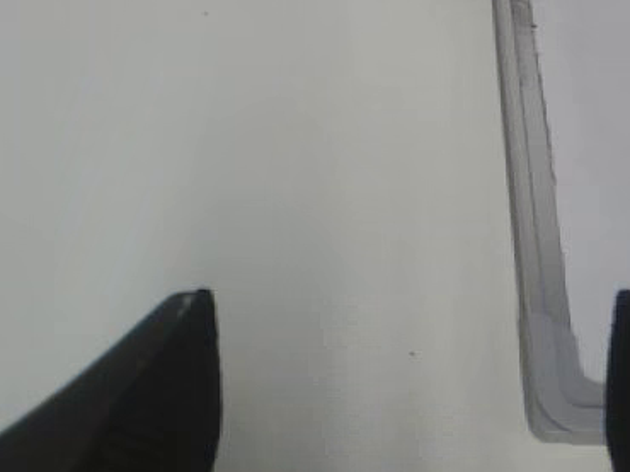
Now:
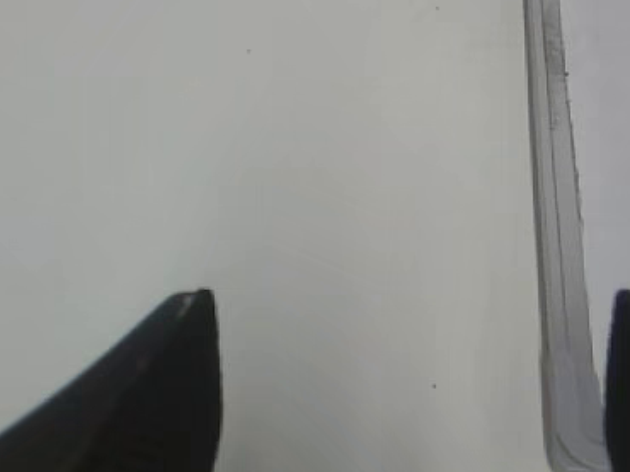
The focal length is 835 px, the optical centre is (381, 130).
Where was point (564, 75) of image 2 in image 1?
[532, 28]
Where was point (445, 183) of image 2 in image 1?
[414, 146]
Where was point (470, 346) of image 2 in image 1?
[447, 313]
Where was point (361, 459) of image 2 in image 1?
[341, 434]
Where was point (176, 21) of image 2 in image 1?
out of view
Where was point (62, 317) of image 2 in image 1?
[23, 307]
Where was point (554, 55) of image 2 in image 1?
[520, 7]
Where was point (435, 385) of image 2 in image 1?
[412, 355]
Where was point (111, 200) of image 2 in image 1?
[68, 180]
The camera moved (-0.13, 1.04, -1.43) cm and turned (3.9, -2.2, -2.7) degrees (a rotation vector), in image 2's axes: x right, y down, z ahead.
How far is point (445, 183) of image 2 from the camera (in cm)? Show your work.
In image 1: (414, 146)
Lens distortion: small
Corrected for the turn = (414, 146) rotated by (-3.9, 2.2, 2.7) degrees = (444, 205)
Disparity in y = 205 − 183 = 22 px
Pixels from centre = 205 − 130 = 75 px
Depth = (focal length × move down − pixels from centre × move ahead) ÷ disparity = (835 × 1.04 − 75 × (-1.43)) ÷ 22 = (868.4 − (-107.25)) ÷ 22 = 975.65 ÷ 22 = 44.3 cm
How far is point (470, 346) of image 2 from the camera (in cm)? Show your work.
In image 1: (447, 313)
Lens distortion: small
Corrected for the turn = (447, 313) rotated by (-3.9, 2.2, 2.7) degrees = (471, 378)
Disparity in y = 378 − 346 = 32 px
Pixels from centre = 378 − 130 = 248 px
Depth = (focal length × move down − pixels from centre × move ahead) ÷ disparity = (835 × 1.04 − 248 × (-1.43)) ÷ 32 = (868.4 − (-354.64)) ÷ 32 = 1223.04 ÷ 32 = 38.2 cm
